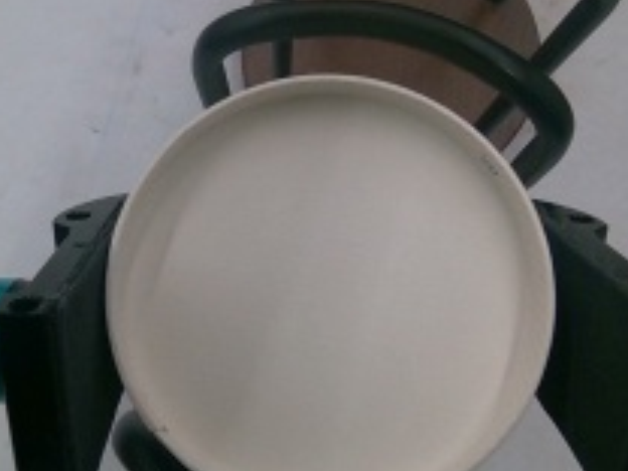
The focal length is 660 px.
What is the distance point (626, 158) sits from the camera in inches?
9.69

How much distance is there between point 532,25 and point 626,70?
0.135ft

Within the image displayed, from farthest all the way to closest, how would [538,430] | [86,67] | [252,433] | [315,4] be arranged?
[86,67] → [538,430] → [315,4] → [252,433]

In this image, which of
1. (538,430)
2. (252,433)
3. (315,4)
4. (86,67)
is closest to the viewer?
(252,433)

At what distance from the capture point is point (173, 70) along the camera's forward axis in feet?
0.823

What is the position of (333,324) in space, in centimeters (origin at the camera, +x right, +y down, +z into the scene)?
(0.2, 1.0, 7.4)

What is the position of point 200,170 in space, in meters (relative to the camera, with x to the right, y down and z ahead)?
(-0.013, -0.007, 0.074)

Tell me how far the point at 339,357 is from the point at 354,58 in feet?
0.605

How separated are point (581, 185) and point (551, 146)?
0.443ft

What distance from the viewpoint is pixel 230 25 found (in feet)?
0.370

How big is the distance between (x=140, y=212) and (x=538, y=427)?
7.41 inches

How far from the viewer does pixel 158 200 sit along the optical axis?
74mm

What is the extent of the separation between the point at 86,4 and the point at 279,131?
8.57 inches

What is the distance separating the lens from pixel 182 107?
247 millimetres

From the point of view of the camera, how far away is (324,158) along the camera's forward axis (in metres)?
0.075

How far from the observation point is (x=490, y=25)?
243mm

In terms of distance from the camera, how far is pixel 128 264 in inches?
2.90

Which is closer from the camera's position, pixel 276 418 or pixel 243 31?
pixel 276 418

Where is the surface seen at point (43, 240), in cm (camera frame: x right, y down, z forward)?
(-9.9, 0.2, 23.1)

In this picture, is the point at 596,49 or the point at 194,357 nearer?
the point at 194,357

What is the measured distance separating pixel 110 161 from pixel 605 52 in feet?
0.628

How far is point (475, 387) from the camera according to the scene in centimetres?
7.3
